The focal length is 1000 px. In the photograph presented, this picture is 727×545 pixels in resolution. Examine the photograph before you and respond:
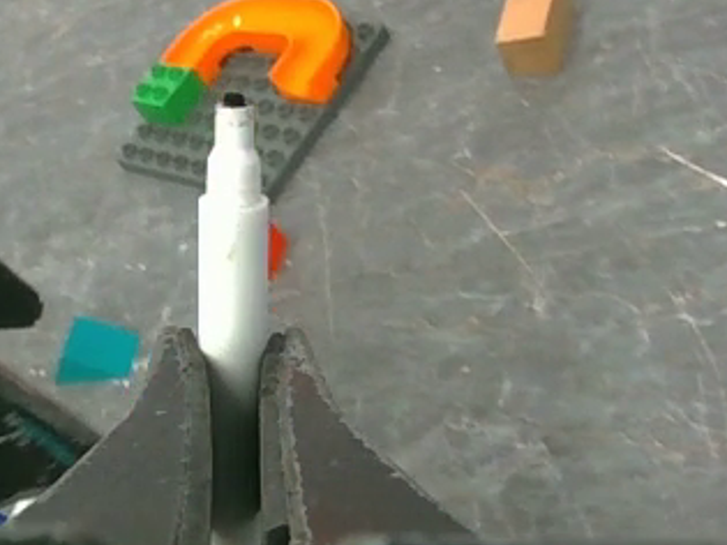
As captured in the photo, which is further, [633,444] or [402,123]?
[402,123]

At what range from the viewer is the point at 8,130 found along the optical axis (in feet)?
2.257

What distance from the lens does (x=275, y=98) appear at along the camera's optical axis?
0.558 meters

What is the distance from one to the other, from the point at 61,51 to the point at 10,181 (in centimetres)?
13.2

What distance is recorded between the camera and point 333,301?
46.4cm

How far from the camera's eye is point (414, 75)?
1.760 ft

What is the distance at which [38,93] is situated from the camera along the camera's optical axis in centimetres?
69.9

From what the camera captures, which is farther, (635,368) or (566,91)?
(566,91)

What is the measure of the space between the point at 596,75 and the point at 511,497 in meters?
0.213

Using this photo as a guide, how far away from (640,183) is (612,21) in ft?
0.347

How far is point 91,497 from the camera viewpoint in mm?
84

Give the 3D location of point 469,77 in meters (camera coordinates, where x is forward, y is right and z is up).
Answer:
(0.518, 0.053, 0.101)

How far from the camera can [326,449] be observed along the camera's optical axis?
0.322ft

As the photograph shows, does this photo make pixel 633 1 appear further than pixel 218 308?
Yes

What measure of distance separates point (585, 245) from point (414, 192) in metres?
0.093

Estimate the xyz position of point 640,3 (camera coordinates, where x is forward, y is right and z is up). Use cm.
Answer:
(50.0, 13.4, 13.2)

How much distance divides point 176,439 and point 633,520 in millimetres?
282

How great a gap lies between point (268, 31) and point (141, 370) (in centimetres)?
21.3

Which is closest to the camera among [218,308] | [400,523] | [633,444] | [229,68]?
[400,523]

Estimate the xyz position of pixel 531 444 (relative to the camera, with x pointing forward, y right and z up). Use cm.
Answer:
(38.3, 6.1, -6.4)

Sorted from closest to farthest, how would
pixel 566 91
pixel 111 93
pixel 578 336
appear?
pixel 578 336 < pixel 566 91 < pixel 111 93

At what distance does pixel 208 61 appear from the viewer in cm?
59.2

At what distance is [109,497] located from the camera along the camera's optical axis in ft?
0.276
